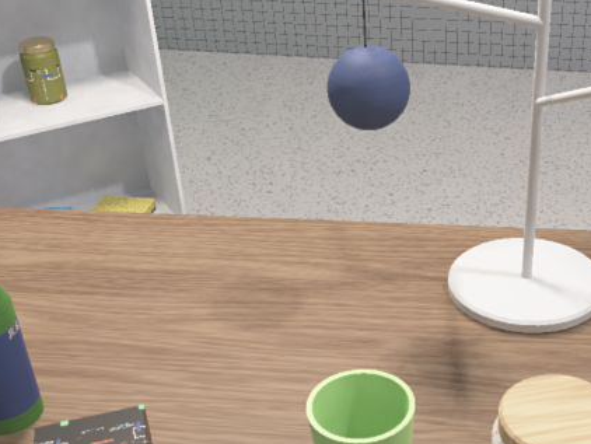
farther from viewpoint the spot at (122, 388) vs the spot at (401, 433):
the spot at (122, 388)
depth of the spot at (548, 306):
76.0 centimetres
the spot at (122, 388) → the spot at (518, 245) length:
39.9 centimetres
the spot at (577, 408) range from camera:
47.8 centimetres
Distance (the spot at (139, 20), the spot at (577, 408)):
131.6 centimetres
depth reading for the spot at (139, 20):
162.8 centimetres
